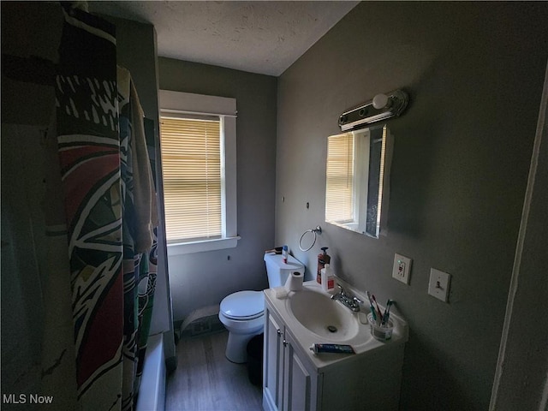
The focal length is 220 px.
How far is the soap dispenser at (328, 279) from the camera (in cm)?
131.3
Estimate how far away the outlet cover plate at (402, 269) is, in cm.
99.5
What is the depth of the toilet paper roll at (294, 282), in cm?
130.3
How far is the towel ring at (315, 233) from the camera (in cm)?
161.3
